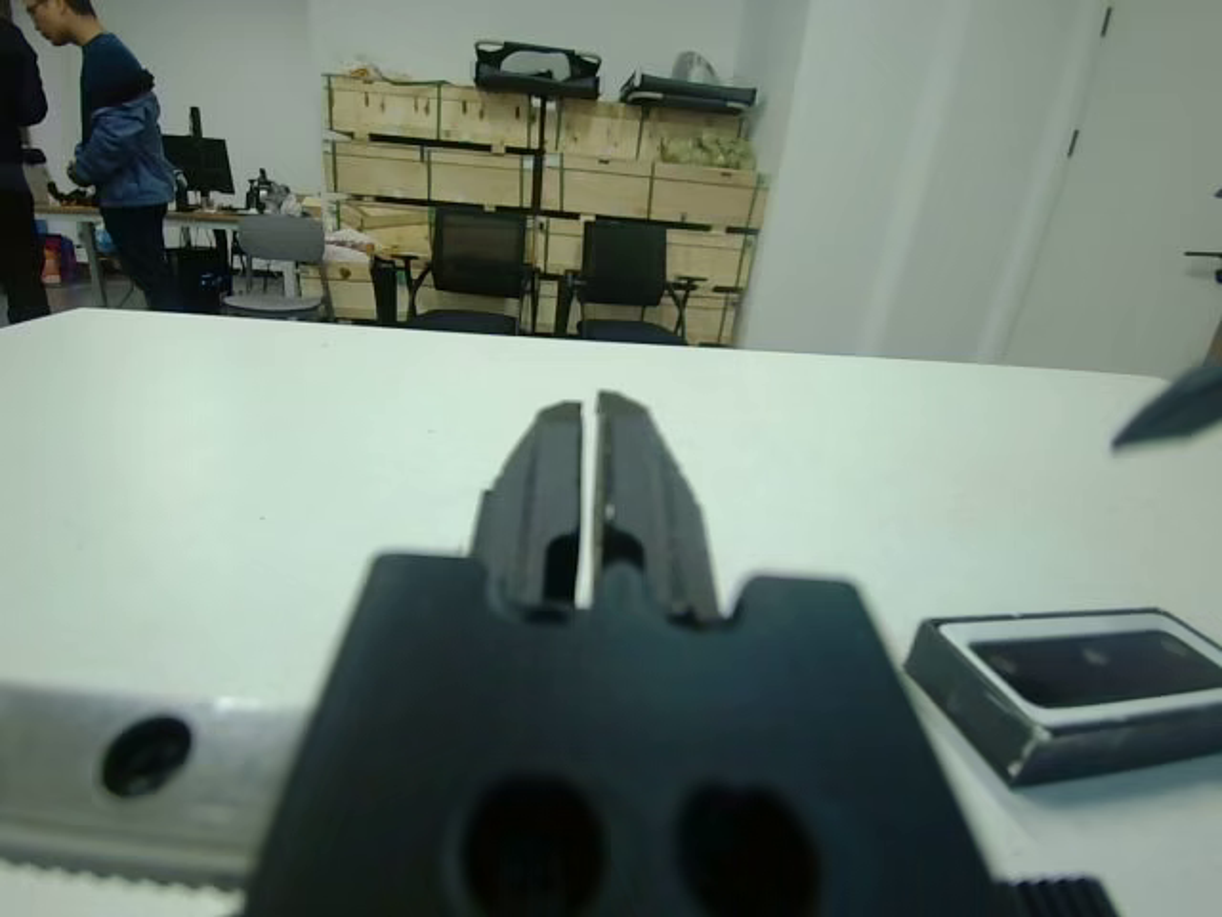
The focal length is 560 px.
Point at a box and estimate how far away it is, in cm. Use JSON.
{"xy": [993, 713], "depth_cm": 18.9}
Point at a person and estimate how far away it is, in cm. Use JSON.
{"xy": [115, 155], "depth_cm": 210.8}
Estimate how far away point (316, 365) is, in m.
0.530
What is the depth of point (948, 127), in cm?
268.8
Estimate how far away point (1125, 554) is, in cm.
32.5
